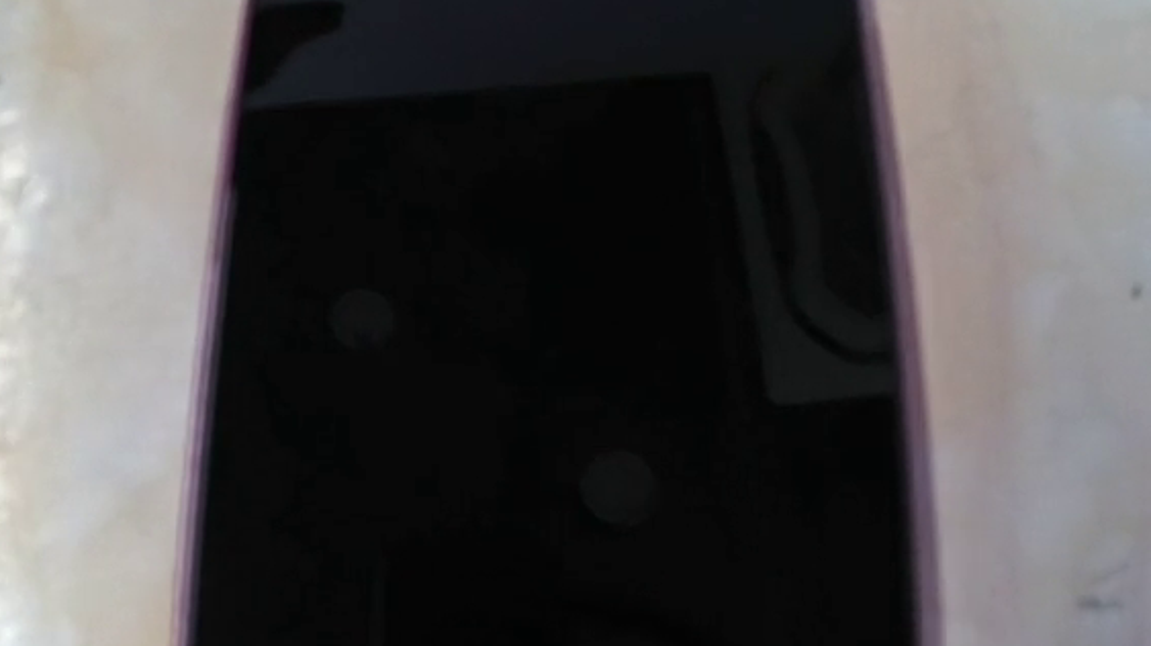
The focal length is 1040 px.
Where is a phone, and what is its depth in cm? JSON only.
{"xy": [559, 463], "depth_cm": 10.0}
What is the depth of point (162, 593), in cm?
10.3
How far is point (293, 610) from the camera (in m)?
0.10
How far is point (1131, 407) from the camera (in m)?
0.11
